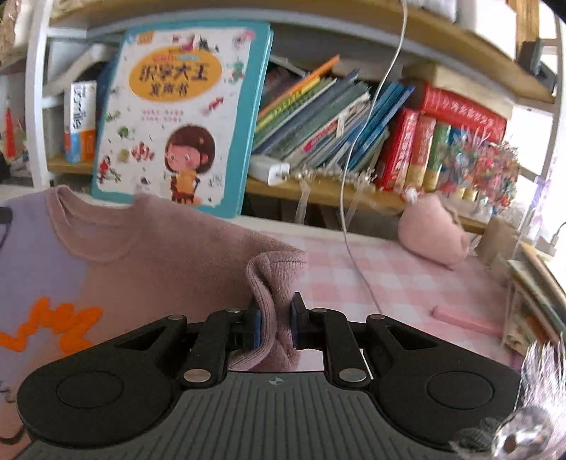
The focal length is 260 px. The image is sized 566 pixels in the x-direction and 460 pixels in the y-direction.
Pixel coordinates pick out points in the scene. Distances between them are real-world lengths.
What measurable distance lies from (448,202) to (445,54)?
10.07 inches

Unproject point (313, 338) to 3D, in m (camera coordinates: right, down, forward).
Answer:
(0.014, 0.036, 0.087)

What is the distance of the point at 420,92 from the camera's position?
34.7 cm

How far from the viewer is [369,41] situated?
0.360 m

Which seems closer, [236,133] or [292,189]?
[236,133]

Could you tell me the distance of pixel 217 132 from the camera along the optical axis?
12.42 inches

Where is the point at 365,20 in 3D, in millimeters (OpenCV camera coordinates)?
(136, -318, 278)

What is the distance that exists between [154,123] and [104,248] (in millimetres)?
225

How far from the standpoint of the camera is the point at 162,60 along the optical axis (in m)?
0.292

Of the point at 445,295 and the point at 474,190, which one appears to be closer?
the point at 445,295

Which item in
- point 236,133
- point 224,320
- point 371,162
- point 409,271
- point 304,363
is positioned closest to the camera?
point 224,320

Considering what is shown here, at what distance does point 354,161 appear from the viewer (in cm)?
39.2

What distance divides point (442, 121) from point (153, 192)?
488 mm

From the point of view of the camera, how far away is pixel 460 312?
8.89 inches

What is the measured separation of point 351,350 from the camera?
66 millimetres

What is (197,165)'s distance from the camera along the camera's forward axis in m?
0.324

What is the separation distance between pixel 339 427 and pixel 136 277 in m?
0.153

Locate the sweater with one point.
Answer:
[142,255]
